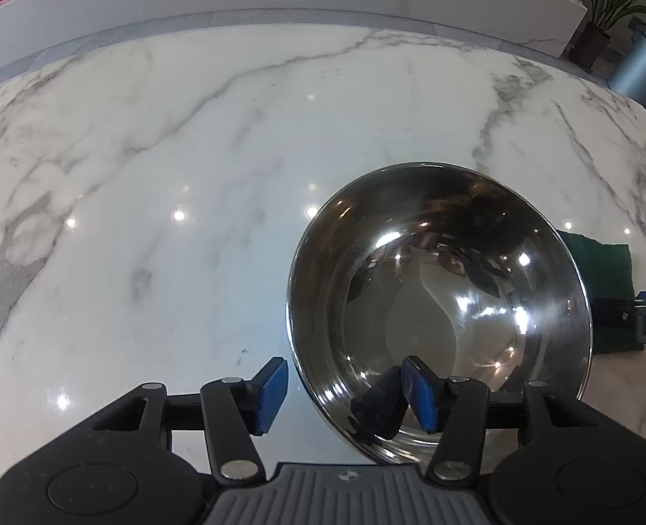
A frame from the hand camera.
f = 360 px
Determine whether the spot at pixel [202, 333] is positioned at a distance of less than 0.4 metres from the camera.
yes
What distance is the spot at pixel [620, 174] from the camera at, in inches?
approx. 11 inches
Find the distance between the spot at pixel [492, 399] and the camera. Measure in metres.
approx. 0.08 metres
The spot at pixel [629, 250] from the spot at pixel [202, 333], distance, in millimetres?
approx. 318 millimetres
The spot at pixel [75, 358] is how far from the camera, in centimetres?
approx. 17 centimetres
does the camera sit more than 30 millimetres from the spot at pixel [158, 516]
yes
